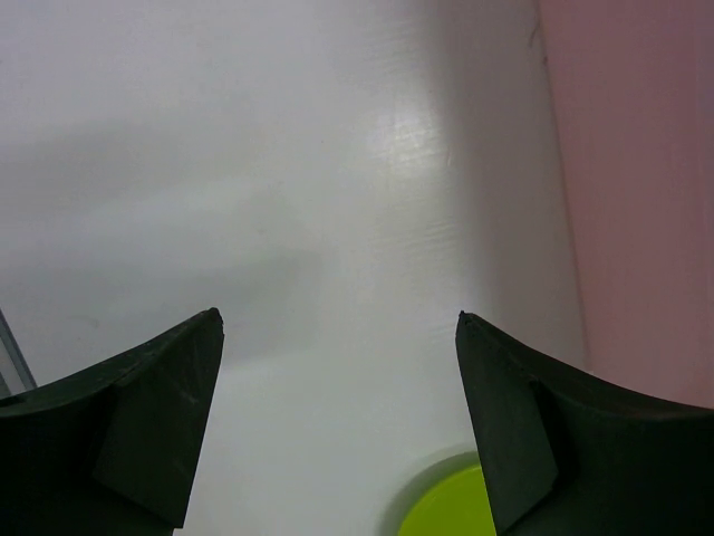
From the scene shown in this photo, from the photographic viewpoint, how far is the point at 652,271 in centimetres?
21.8

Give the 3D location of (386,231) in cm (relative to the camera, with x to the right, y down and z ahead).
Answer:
(1.6, -2.3, 27.9)

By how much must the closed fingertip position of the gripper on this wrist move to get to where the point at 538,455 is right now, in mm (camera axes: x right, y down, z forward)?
(41, 18, -65)

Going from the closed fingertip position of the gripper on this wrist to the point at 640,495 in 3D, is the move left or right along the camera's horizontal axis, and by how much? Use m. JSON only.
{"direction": "right", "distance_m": 0.045}

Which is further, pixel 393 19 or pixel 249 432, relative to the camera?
pixel 249 432

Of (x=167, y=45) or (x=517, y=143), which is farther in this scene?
(x=517, y=143)

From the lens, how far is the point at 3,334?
0.259 m

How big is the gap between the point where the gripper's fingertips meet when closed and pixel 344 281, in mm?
134

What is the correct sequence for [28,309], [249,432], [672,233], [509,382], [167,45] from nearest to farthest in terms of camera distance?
[509,382], [672,233], [167,45], [28,309], [249,432]

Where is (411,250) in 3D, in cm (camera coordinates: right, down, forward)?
(3.2, -1.2, 28.4)

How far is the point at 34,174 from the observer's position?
24.1 centimetres

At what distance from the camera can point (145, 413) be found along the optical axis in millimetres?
93

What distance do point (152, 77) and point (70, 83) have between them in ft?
0.139

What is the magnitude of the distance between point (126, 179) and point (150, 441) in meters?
0.198

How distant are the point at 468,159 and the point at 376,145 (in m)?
0.059

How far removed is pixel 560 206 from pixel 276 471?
27.0 centimetres

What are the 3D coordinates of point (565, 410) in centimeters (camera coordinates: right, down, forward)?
(3.5, 2.4, 7.4)

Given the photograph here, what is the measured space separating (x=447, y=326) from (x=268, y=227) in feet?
0.452

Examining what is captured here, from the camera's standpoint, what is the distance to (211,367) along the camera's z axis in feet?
0.444

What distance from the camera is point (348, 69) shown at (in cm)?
25.2

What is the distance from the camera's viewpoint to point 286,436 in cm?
30.4

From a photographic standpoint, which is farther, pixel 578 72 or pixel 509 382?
pixel 578 72

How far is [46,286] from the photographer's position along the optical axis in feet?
0.839

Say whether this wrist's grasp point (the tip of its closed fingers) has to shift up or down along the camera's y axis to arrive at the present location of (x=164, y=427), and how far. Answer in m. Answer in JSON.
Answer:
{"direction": "down", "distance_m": 0.019}

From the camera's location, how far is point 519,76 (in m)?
0.267

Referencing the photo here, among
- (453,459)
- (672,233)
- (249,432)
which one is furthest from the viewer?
(453,459)

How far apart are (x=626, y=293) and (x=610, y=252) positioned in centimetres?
2.7
